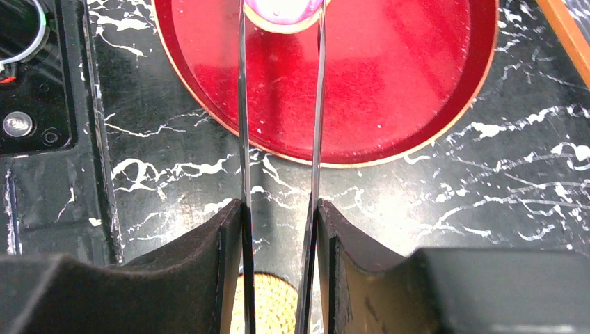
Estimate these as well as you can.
Q1. Is the red tray at (408, 57) closer to the image's left edge than to its right edge?
A1. No

Q2. Was the camera aimed too far left to have the red tray at (408, 57) centred?
A2. Yes

